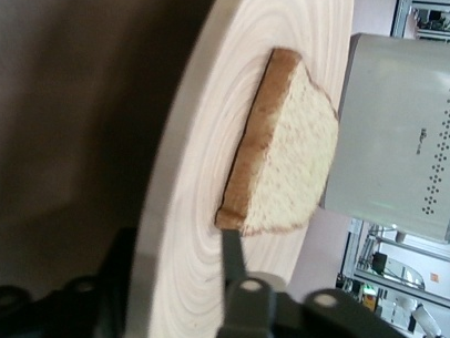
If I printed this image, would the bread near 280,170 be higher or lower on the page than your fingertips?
higher
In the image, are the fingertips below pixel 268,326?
no
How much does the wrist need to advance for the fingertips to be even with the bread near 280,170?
9.2 cm
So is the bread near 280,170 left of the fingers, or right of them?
right
